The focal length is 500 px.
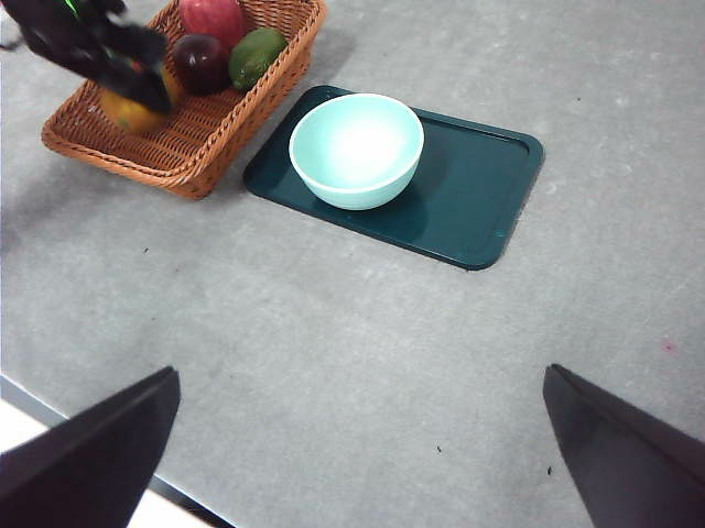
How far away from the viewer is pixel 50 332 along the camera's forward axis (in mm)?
437

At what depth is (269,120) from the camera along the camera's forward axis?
1.806 feet

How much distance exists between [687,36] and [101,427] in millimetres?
671

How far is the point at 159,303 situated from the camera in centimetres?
44.0

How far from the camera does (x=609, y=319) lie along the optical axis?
0.387 metres

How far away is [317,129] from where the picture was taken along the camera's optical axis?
46.6 cm

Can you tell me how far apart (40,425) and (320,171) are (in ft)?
1.027

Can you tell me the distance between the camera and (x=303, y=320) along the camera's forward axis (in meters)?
0.416

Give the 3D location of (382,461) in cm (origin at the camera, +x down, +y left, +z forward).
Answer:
(14.0, -1.5, 35.1)

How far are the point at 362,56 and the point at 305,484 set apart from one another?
0.470 m

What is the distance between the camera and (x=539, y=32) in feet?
1.891

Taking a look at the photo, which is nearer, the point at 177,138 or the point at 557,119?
the point at 557,119

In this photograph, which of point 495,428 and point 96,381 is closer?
point 495,428

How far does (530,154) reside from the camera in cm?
47.5

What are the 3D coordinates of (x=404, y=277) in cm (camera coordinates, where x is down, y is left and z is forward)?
(1.3, -3.7, 42.7)

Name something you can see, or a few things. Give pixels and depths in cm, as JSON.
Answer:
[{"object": "tabletop", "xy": [329, 329], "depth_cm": 40.9}]

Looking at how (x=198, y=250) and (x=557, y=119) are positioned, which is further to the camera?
(x=557, y=119)

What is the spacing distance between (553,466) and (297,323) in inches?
8.53
